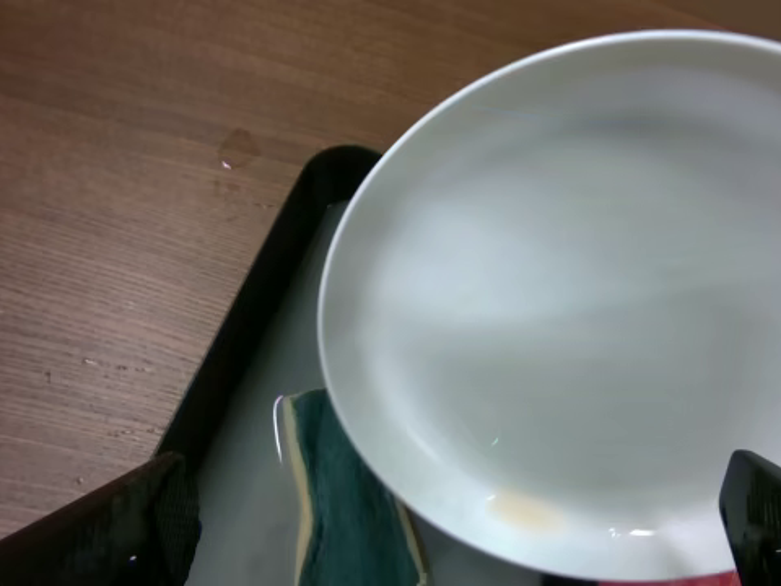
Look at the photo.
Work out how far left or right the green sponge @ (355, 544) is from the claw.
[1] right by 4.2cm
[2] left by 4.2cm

2

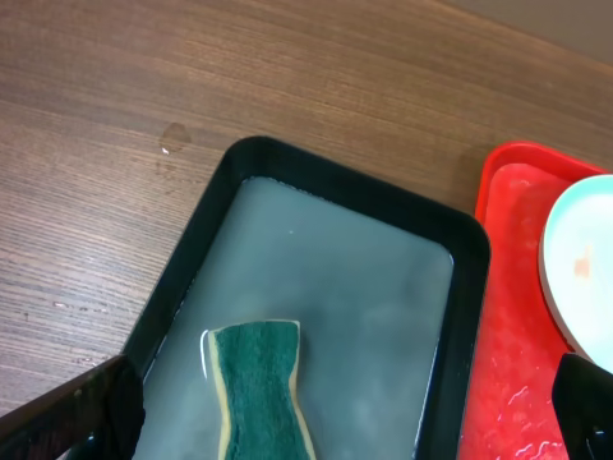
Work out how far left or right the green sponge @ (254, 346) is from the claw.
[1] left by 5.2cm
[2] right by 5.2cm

1

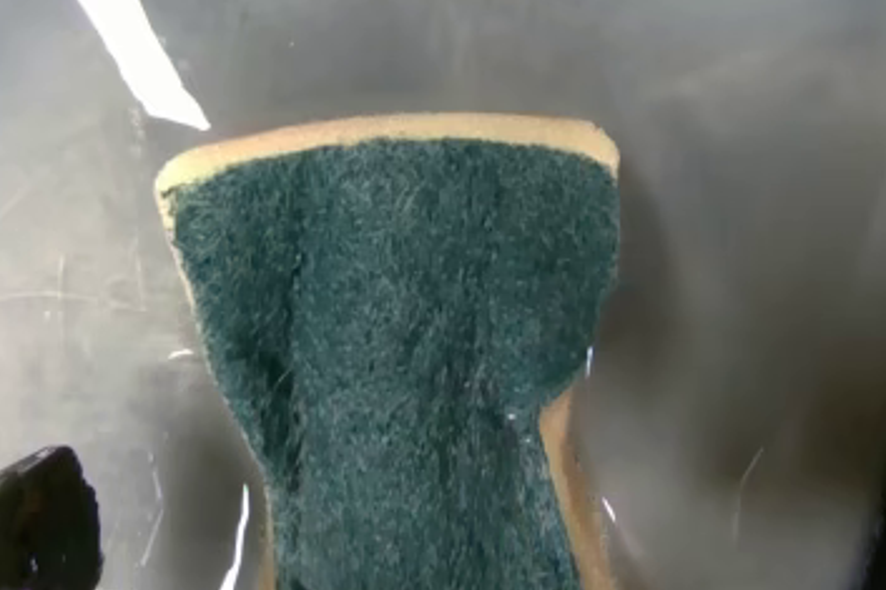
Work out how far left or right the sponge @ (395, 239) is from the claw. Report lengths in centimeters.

Left by 1.0cm

